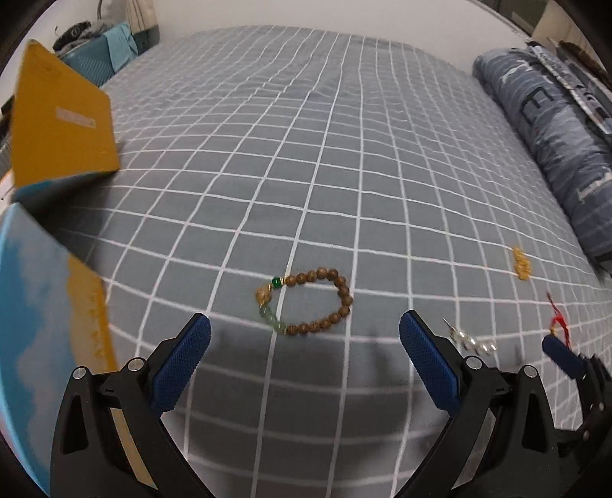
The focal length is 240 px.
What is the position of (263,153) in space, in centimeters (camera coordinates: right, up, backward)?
(-4.7, 11.3, -25.3)

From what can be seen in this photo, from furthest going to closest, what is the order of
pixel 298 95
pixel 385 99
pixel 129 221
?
pixel 385 99
pixel 298 95
pixel 129 221

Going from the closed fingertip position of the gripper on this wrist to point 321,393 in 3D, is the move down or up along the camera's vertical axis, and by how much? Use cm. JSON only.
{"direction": "down", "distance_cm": 5.6}

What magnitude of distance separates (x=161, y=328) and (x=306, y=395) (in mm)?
112

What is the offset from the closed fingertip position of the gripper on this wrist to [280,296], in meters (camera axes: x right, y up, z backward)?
(-0.017, 0.003, -0.034)

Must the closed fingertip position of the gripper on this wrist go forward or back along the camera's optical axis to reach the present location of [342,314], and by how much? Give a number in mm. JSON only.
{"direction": "forward", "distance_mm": 28}

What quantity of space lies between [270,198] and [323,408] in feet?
0.588

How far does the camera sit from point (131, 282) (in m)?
0.155

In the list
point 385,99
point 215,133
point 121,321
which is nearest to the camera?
point 121,321

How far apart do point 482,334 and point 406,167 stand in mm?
214

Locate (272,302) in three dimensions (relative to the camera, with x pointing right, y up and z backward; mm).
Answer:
(-23, -36, -162)

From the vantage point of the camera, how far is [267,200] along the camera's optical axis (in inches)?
8.40

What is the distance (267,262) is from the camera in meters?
0.178

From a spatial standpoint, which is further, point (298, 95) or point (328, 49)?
point (328, 49)

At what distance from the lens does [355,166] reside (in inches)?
10.02

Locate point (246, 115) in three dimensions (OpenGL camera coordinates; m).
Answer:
(-0.089, 0.207, -0.307)

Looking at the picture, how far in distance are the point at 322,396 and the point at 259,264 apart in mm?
106

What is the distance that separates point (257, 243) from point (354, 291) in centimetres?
8.5

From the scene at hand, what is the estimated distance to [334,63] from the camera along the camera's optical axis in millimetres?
484

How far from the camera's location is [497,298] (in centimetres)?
17.4

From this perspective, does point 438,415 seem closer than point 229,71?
Yes

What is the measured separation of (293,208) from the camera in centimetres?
21.1

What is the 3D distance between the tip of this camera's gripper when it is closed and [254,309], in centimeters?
4.4

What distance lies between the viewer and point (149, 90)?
0.389 meters

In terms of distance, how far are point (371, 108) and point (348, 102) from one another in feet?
0.139

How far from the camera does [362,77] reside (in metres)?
0.447
